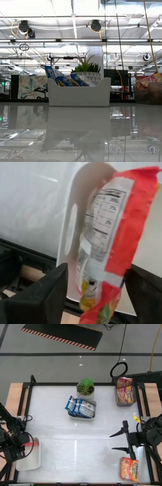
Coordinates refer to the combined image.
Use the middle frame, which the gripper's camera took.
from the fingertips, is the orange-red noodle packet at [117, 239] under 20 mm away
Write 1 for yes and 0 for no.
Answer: 0
